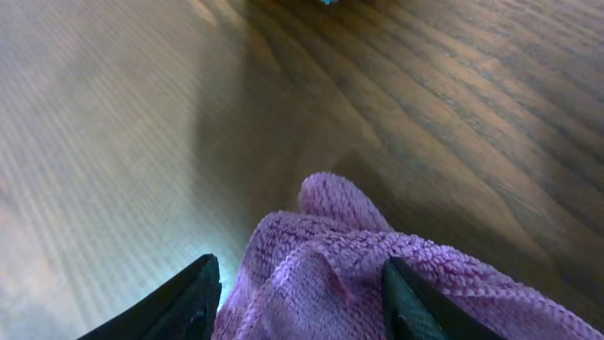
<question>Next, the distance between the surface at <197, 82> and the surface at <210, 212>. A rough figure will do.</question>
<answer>approx 8cm</answer>
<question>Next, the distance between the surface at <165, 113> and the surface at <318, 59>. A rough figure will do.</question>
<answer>approx 10cm</answer>
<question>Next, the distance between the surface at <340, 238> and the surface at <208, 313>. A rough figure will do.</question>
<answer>approx 5cm</answer>
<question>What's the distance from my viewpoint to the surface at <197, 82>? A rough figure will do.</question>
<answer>The depth is 19cm.</answer>
